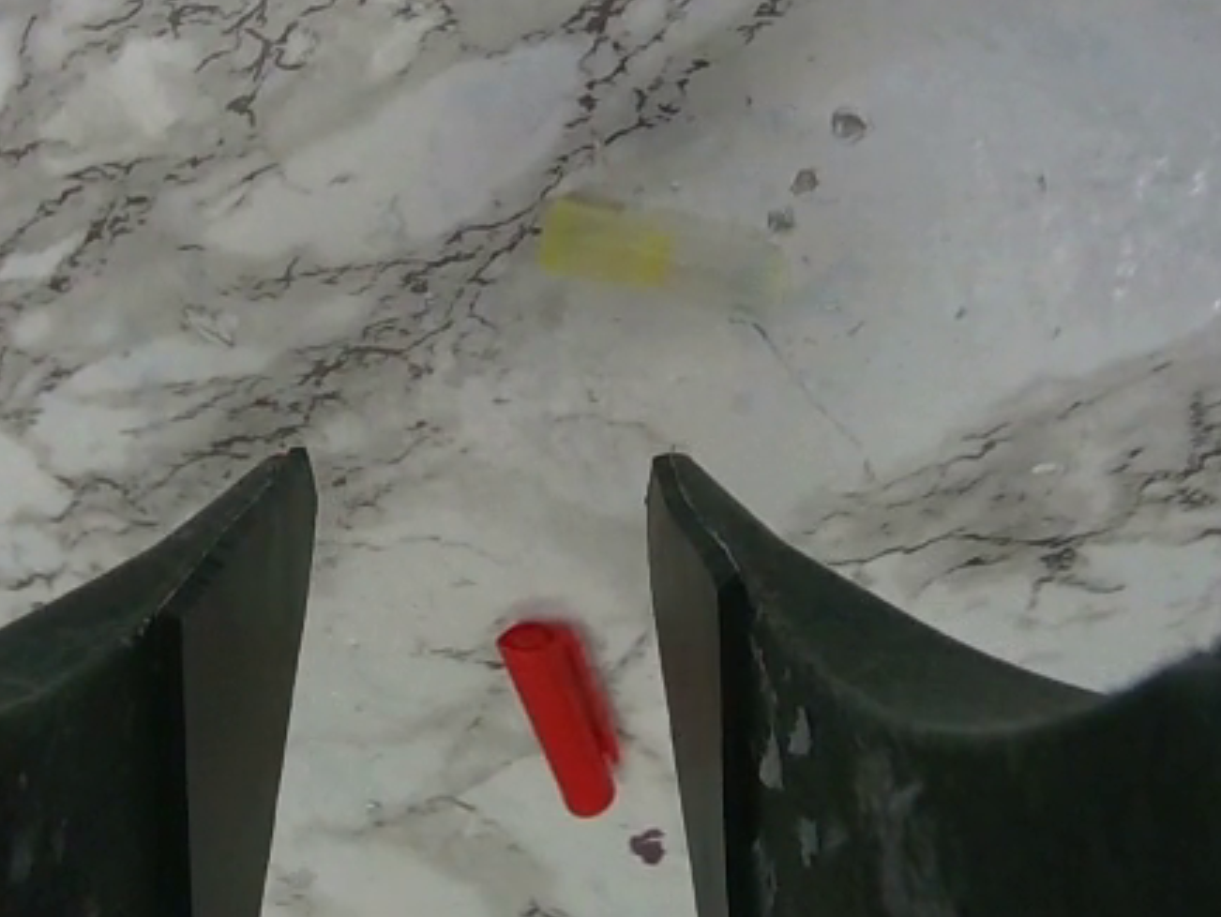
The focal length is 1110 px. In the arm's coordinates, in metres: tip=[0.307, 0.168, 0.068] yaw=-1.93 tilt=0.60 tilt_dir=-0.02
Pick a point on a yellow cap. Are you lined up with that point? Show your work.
Yellow cap: pixel (603, 246)
Spot straight below the gripper: (554, 361)
Offset right in the image: about 0.008 m
Offset up in the image: about 0.022 m
Image right, in the arm's axes = (cos(yaw), sin(yaw)) = (cos(-1.93), sin(-1.93)) = (-0.352, -0.936)
Image up, in the arm's axes = (-sin(yaw), cos(yaw)) = (0.936, -0.352)
Move = offset right * image right + offset up * image up = 0.008 * (-0.352, -0.936) + 0.022 * (0.936, -0.352) = (0.018, -0.015) m
Target = tip + move = (0.307, 0.168) + (0.018, -0.015) = (0.325, 0.153) m
Distance to move = sqrt(0.018^2 + (-0.015)^2) = 0.023 m
Lined up (within 0.02 m)? 0.023 >= 0.02, so no
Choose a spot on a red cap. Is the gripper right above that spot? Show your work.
Red cap: pixel (561, 713)
Spot straight below the gripper: (554, 361)
Offset right in the image: about 0.002 m
Offset up in the image: about -0.070 m
Image right, in the arm's axes = (cos(yaw), sin(yaw)) = (cos(-1.93), sin(-1.93)) = (-0.352, -0.936)
Image up, in the arm's axes = (-sin(yaw), cos(yaw)) = (0.936, -0.352)
Move = offset right * image right + offset up * image up = 0.002 * (-0.352, -0.936) + (-0.070) * (0.936, -0.352) = (-0.066, 0.023) m
Target = tip + move = (0.307, 0.168) + (-0.066, 0.023) = (0.241, 0.191) m
Distance to move = sqrt((-0.066)^2 + 0.023^2) = 0.070 m
Lined up (within 0.02 m)? 0.070 >= 0.02, so no
